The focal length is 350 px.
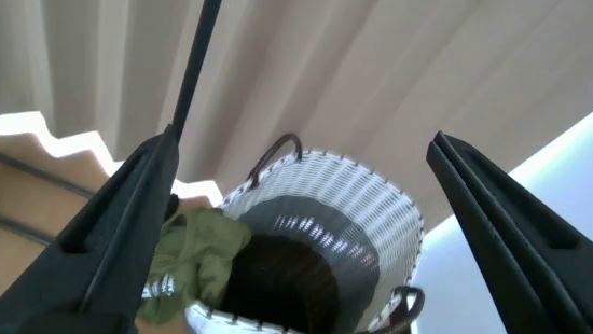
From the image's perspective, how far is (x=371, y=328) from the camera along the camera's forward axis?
0.55 meters

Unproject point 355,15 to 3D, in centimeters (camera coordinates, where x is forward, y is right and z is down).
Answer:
(66.4, 11.2, -28.7)

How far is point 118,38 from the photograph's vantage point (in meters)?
0.71

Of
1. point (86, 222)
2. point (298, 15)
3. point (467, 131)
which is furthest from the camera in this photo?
point (467, 131)

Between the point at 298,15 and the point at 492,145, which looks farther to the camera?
the point at 492,145

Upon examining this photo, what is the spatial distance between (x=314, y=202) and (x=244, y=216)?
20.2cm

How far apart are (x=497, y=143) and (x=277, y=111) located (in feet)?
1.76

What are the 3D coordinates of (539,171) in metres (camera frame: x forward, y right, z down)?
(0.810, 0.546, 0.011)

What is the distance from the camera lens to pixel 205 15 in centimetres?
46.3

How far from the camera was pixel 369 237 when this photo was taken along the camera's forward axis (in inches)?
33.14

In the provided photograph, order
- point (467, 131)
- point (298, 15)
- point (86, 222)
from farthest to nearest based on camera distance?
point (467, 131) → point (298, 15) → point (86, 222)

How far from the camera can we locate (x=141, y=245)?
0.13 metres

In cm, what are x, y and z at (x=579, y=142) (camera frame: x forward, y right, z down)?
(75.1, 58.9, -5.1)

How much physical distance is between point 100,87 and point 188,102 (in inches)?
14.80

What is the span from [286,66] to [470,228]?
0.65 meters

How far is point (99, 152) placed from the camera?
0.97 metres

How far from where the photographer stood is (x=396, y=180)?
3.194 ft

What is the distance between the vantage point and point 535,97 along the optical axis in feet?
2.51

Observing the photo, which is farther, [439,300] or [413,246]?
[439,300]

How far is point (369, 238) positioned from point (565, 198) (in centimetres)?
41.0

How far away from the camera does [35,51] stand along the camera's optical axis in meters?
0.75

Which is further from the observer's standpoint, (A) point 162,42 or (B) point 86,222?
(A) point 162,42

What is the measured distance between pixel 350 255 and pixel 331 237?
64mm
